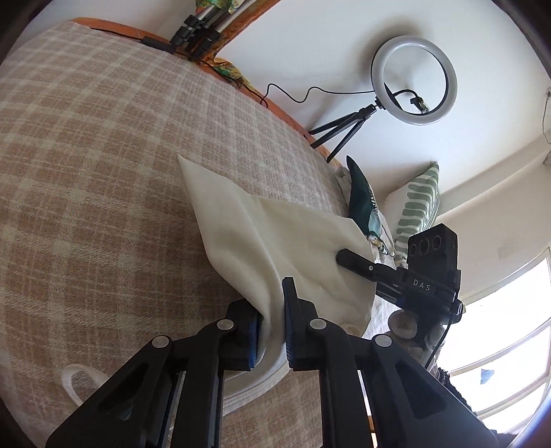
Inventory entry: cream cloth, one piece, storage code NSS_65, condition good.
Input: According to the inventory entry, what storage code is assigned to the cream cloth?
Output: NSS_65
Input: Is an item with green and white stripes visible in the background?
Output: Yes, it is.
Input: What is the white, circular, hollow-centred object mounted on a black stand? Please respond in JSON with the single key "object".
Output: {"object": "ring light"}
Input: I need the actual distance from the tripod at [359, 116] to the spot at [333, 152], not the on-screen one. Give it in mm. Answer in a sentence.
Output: Going straight from the tripod at [359, 116] to the spot at [333, 152] covers 124 mm.
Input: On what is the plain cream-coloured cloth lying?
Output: On the brown checked fabric.
